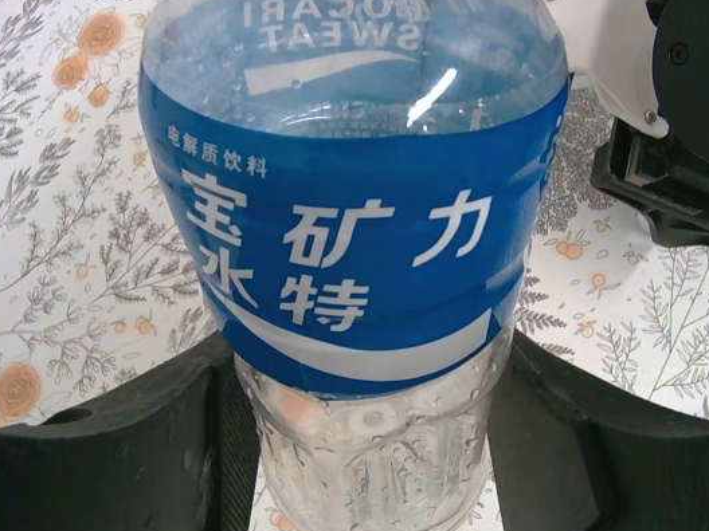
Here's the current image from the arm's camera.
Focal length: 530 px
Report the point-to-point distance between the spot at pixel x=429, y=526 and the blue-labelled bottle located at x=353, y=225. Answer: 9.2 centimetres.
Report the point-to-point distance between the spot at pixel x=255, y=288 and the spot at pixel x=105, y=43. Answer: 45.5 centimetres.
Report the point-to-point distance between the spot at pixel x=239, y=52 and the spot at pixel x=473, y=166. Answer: 3.3 centimetres.
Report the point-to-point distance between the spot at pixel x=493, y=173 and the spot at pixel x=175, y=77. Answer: 4.2 centimetres.
